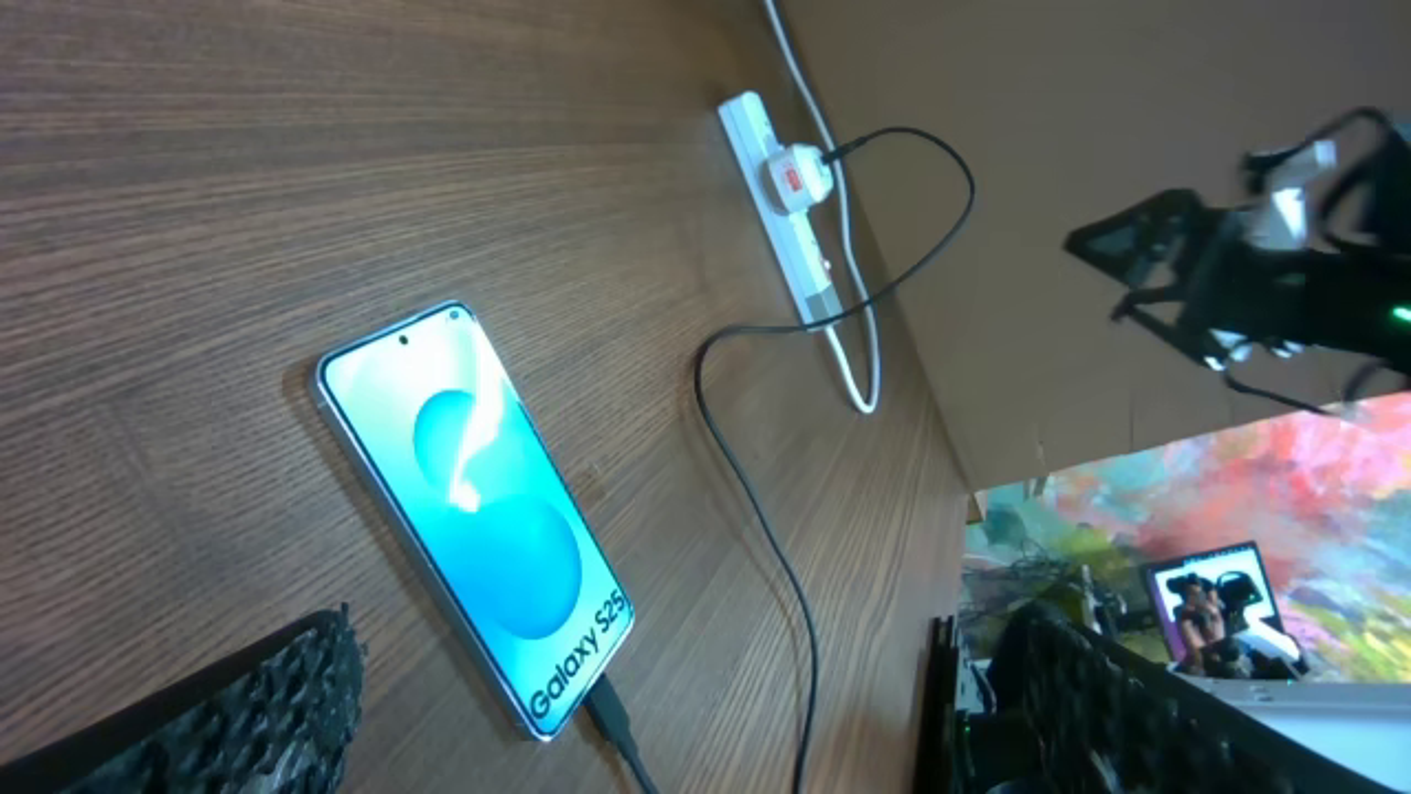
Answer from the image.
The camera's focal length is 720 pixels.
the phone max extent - 14.6 cm
